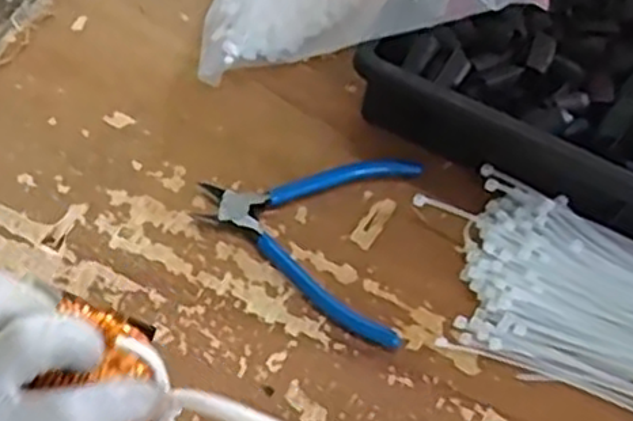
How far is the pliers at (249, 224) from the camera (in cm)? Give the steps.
Edge pixels: (200, 184), (399, 346)
Actual span across the line of sight ≈ 15.8 cm
Span in pixels = √((399 - 200)² + (346 - 184)²) = 257 px
Focal length ≈ 830 px
Distance from the camera = focal length · actual span / span in pixels = 830 · 15.8 / 257 = 51.0 cm
